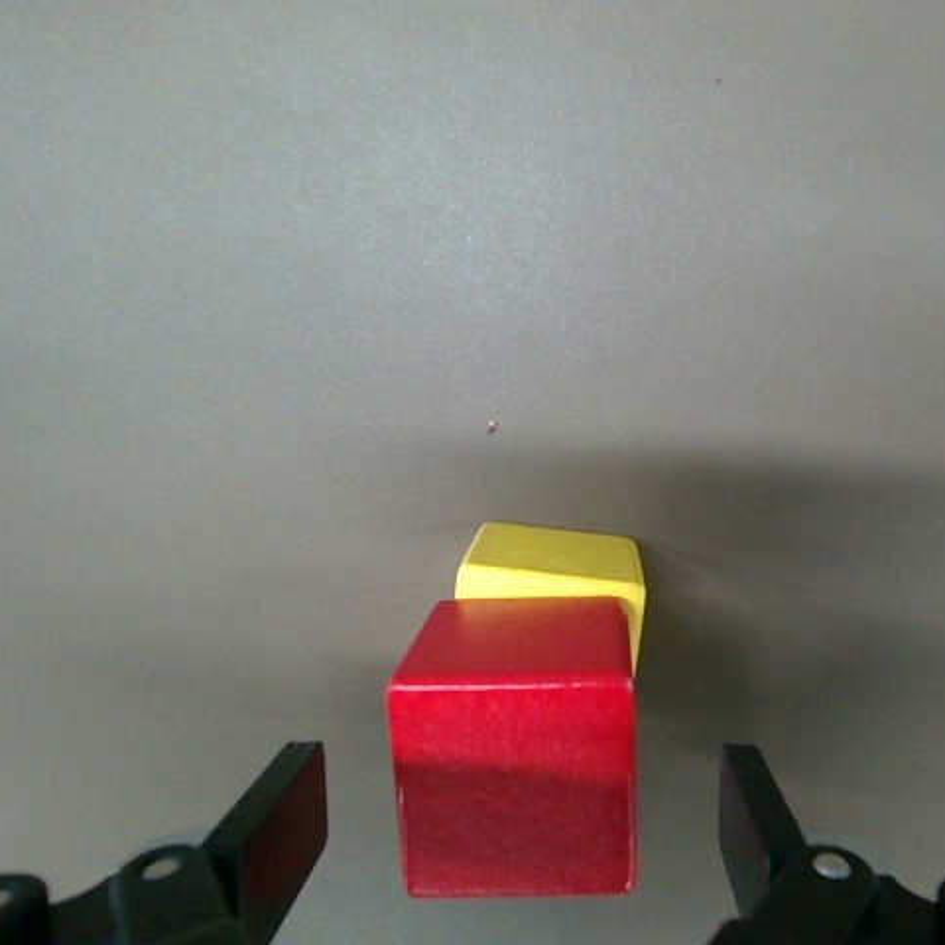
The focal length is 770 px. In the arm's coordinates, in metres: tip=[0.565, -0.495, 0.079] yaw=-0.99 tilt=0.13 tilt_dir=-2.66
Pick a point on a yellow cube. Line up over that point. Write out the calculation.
Yellow cube: at (556, 571)
Going straight down, the gripper lands at: (523, 769)
Error right in the picture ≈ 0.006 m
Error up in the picture ≈ 0.028 m
Picture right, in the arm's axes = (cos(yaw), sin(yaw)) = (cos(-0.99), sin(-0.99)) = (0.549, -0.836)
Picture up, in the arm's axes = (-sin(yaw), cos(yaw)) = (0.836, 0.549)
Move = error right × picture right + error up × picture up = 0.006 × (0.549, -0.836) + 0.028 × (0.836, 0.549) = (0.027, 0.010) m
Goal = tip + move = (0.565, -0.495) + (0.027, 0.010) = (0.592, -0.485) m
Length of the move = √(0.027² + 0.010²) = 0.029 m
Lined up before moving (within 0.02 m)? 0.029 ≥ 0.02, so no
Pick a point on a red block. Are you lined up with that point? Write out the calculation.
Red block: at (514, 749)
Going straight down, the gripper lands at: (523, 769)
Error right in the picture ≈ 0.000 m
Error up in the picture ≈ 0.012 m
Picture right, in the arm's axes = (cos(yaw), sin(yaw)) = (cos(-0.99), sin(-0.99)) = (0.549, -0.836)
Picture up, in the arm's axes = (-sin(yaw), cos(yaw)) = (0.836, 0.549)
Move = error right × picture right + error up × picture up = 0.000 × (0.549, -0.836) + 0.012 × (0.836, 0.549) = (0.010, 0.007) m
Goal = tip + move = (0.565, -0.495) + (0.010, 0.007) = (0.575, -0.488) m
Length of the move = √(0.010² + 0.007²) = 0.012 m
Lined up (within 0.02 m)? 0.012 < 0.02, so yes
